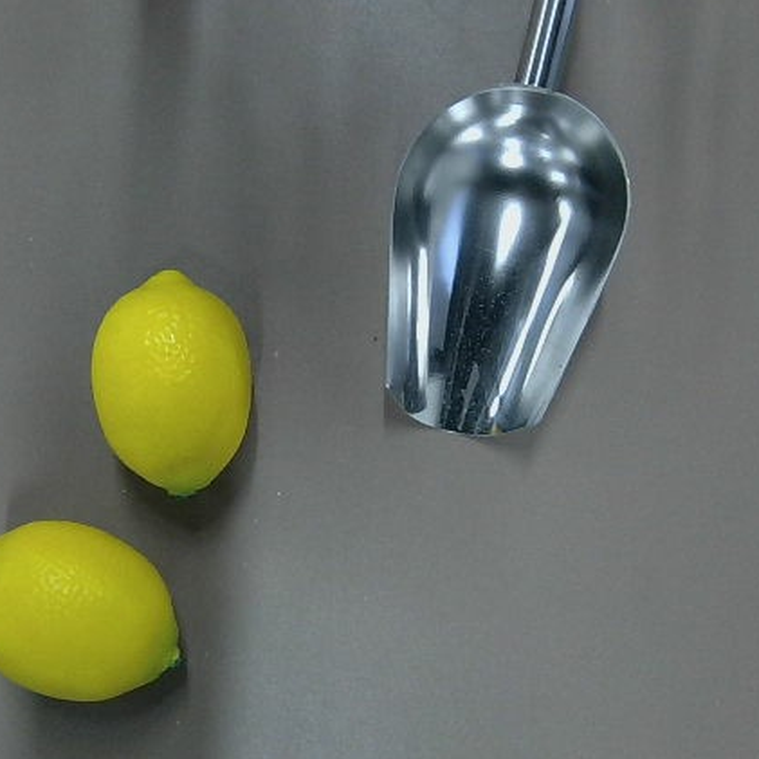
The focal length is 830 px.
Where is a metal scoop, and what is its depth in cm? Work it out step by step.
Location: (512, 204)
Edges: (492, 433), (525, 44)
Size in the image = √((525 - 492)² + (433 - 44)²) = 390 px
Real size ≈ 16.5 cm
Distance = focal length · real size / size in the image = 830 · 16.5 / 390 = 35.1 cm
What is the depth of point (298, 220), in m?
0.387
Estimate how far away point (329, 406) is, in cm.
38.3
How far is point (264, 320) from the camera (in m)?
0.384
